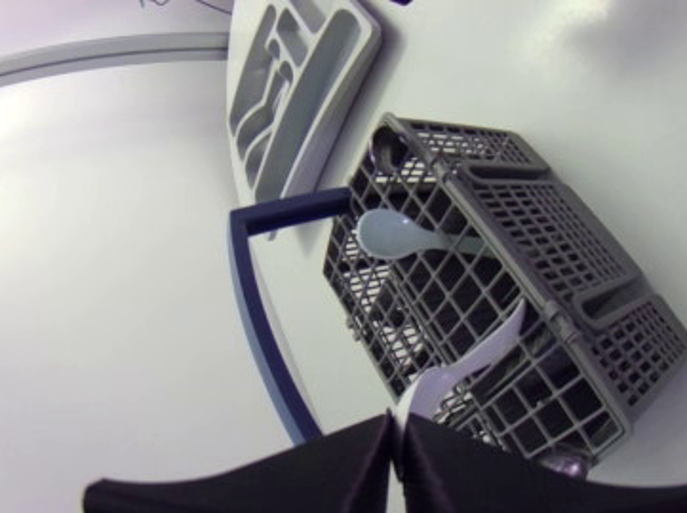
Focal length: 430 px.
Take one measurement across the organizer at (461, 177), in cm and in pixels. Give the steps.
Actual size ≈ 18.1 cm
Edges: (389, 386), (583, 201)
Size in pixels = sqrt((583 - 389)^2 + (386 - 201)^2) = 268 px
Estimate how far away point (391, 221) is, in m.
0.204
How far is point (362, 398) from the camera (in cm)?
59.5
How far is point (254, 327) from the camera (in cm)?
19.7
